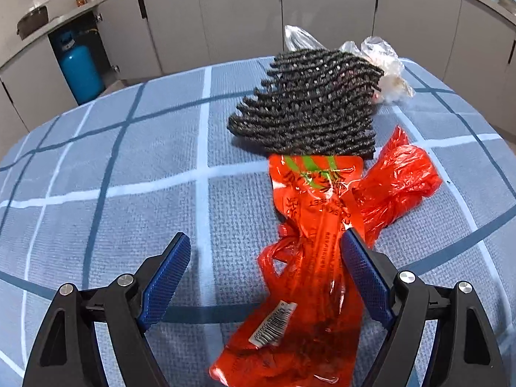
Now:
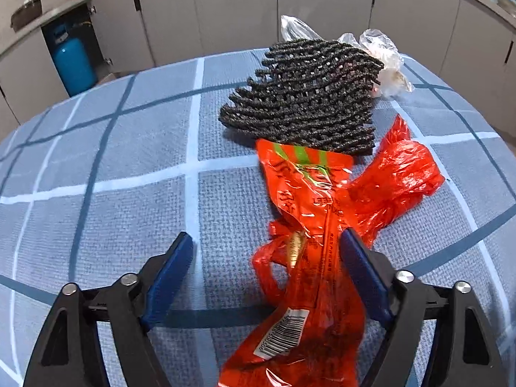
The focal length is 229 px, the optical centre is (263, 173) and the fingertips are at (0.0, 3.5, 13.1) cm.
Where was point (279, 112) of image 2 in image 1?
[284, 120]
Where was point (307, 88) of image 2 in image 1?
[311, 96]
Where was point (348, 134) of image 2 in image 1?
[350, 140]
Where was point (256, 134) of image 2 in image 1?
[262, 141]
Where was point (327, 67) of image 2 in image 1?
[329, 75]
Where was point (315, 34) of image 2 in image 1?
[318, 43]
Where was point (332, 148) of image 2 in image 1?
[335, 153]
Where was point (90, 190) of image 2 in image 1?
[103, 195]
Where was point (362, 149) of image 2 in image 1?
[363, 154]
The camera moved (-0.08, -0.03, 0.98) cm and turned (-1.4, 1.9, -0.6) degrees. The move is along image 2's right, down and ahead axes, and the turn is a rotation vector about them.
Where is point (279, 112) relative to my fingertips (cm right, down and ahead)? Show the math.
Same point in image 1: (284, 120)
Lens distortion: small
With the camera's turn undone = (284, 120) rotated by (1.4, -1.9, 0.6) degrees = (277, 114)
Parallax in x = 277 - 279 = -2 px, too small to triangulate
Depth by eye ≈ 16.0 cm
Right of the camera ≈ 1.2 cm
Down from the camera ≈ -4.4 cm
From the fingertips = (right, down, depth) - fingertips = (1.2, -4.4, 16.0) - (0.0, 3.5, 13.1) = (1.2, -7.9, 2.9) cm
Between the fingers? no
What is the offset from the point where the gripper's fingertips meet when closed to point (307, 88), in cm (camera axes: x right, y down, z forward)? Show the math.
Same point in image 1: (311, 96)
Lens distortion: small
With the camera's turn undone = (311, 96) rotated by (1.4, -1.9, 0.6) degrees = (304, 91)
Parallax in x = 304 - 307 = -3 px, too small to triangulate
Depth by eye ≈ 16.0 cm
Right of the camera ≈ 3.3 cm
Down from the camera ≈ -6.3 cm
From the fingertips = (right, down, depth) - fingertips = (3.3, -6.3, 16.0) - (0.0, 3.5, 13.1) = (3.3, -9.8, 2.9) cm
Between the fingers? no
